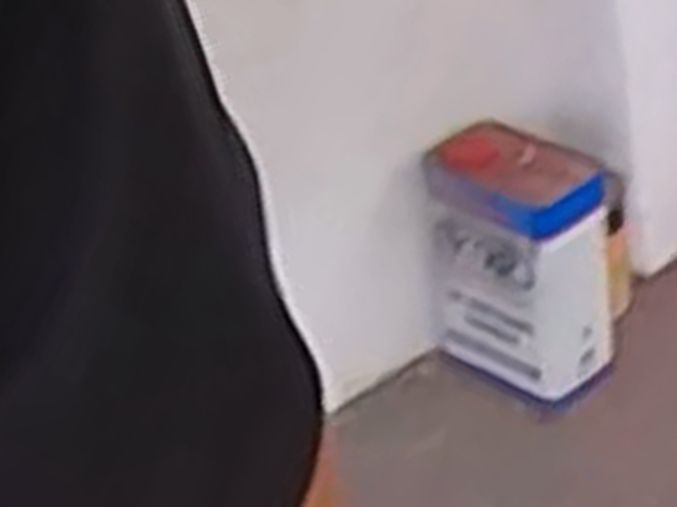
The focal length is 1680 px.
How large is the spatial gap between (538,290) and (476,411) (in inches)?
6.74

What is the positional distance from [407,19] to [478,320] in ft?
1.062

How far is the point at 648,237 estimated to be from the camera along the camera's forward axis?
1868 mm

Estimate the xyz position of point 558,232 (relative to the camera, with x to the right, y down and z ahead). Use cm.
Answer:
(21.5, -2.0, 162.9)

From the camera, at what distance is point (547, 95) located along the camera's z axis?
5.852 ft

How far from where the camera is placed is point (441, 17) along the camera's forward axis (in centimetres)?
176.1

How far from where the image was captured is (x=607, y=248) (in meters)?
1.757

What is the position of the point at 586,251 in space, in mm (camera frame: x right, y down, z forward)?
(252, -2, 1696)

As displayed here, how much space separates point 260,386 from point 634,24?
5.089 ft

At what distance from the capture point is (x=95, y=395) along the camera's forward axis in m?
0.270

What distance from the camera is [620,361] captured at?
5.985 feet

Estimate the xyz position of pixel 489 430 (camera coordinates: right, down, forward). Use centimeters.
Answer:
(15.9, 18.6, 176.0)

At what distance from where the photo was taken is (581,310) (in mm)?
1722

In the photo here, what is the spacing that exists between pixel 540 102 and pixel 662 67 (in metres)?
0.154

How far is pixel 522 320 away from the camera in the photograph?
1.724 m

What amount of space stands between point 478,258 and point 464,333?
11.3 centimetres

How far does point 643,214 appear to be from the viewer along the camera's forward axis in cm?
184.6
